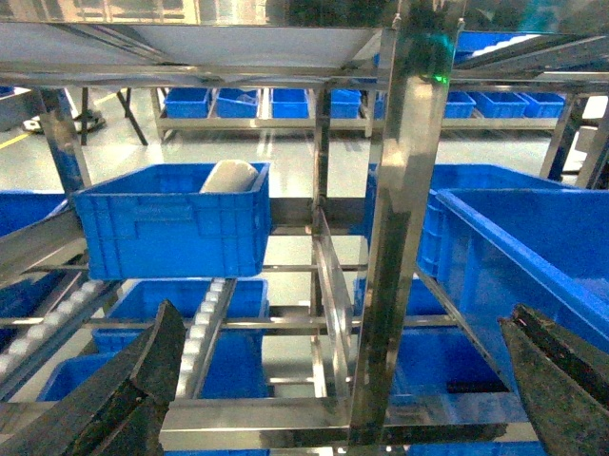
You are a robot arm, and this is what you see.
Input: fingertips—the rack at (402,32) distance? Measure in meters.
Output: About 0.191 m
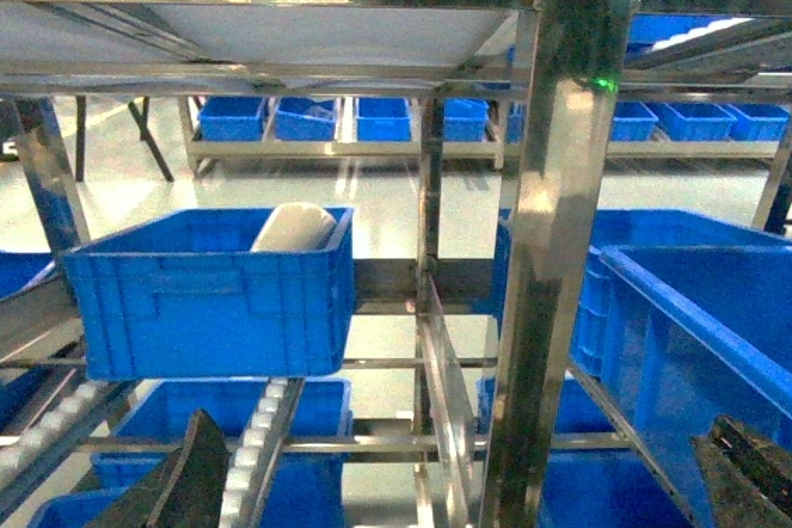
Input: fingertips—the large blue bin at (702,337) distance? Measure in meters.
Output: About 0.388 m
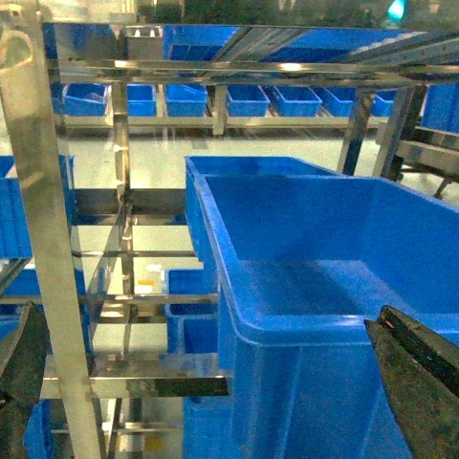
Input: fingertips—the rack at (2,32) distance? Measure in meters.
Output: About 0.274 m
